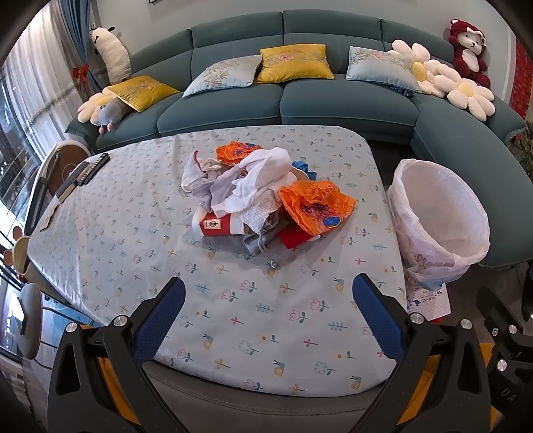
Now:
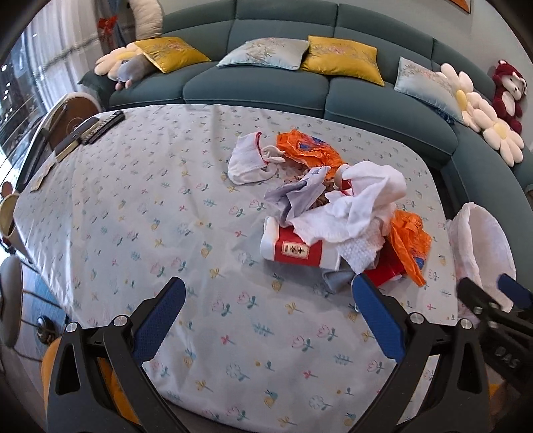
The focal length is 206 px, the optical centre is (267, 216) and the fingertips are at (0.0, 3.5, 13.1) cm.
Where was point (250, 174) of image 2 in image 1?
[196, 182]
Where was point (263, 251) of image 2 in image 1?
[195, 230]
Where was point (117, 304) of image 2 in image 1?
[112, 289]
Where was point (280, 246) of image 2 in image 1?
[202, 223]
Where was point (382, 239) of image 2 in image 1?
[277, 204]
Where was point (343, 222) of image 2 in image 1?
[241, 198]
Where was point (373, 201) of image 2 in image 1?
[256, 176]
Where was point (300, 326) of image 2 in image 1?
[227, 282]
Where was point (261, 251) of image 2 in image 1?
[194, 230]
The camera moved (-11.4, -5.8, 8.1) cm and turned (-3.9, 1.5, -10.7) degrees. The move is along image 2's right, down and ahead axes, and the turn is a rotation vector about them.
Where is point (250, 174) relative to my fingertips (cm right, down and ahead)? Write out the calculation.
In image 1: (196, 182)
Lens distortion: too large to triangulate
Depth by eye ≈ 31.5 cm
Right of the camera = (x - centre x) · depth / focal length = (250 - 267) · 31.5 / 206 = -2.6 cm
Down from the camera = (y - centre y) · depth / focal length = (174 - 216) · 31.5 / 206 = -6.4 cm
From the fingertips = (right, down, depth) - fingertips = (-2.6, -6.4, 31.5) - (0.0, 3.5, 13.1) = (-2.6, -9.9, 18.4) cm
Would the fingertips close on that exact spot? no
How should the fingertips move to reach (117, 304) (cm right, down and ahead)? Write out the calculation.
In image 1: (112, 289)
Lens distortion: too large to triangulate
Depth by eye ≈ 19.8 cm
Right of the camera ≈ -19.7 cm
Down from the camera ≈ 11.6 cm
From the fingertips = (right, down, depth) - fingertips = (-19.7, 11.6, 19.8) - (0.0, 3.5, 13.1) = (-19.7, 8.1, 6.7) cm
Would the fingertips close on that exact spot? no
